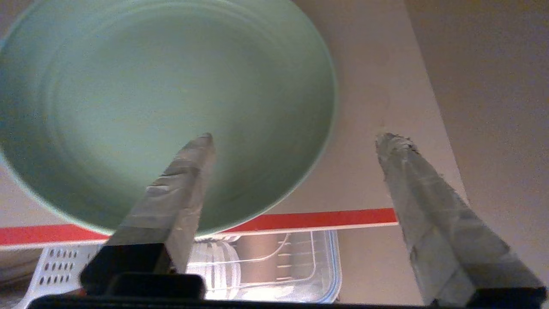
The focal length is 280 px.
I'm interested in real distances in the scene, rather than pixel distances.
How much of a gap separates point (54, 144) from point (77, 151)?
0.012 metres

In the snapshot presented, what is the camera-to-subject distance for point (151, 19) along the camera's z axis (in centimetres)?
20.3

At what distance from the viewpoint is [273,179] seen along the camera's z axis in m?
0.165

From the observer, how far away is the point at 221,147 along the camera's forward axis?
0.176 meters

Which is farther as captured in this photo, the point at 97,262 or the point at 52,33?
the point at 52,33

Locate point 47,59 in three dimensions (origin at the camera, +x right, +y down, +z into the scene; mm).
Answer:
(-147, -63, 175)

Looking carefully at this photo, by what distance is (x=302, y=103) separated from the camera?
0.191m

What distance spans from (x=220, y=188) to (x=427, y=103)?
0.171 metres

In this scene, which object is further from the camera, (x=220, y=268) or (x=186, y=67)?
(x=220, y=268)

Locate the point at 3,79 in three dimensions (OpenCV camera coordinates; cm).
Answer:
(-15.8, -4.5, 15.8)

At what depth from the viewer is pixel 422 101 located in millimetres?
215

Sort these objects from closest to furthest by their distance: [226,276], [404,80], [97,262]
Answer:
[97,262] → [404,80] → [226,276]

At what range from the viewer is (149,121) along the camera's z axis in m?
0.178

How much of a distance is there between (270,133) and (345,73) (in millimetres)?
83

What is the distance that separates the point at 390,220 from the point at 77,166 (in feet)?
0.634

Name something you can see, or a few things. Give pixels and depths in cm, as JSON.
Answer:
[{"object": "pale green dish", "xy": [171, 95], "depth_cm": 18.7}]

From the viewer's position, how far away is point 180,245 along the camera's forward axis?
0.081m

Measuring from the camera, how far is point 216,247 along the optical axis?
356mm
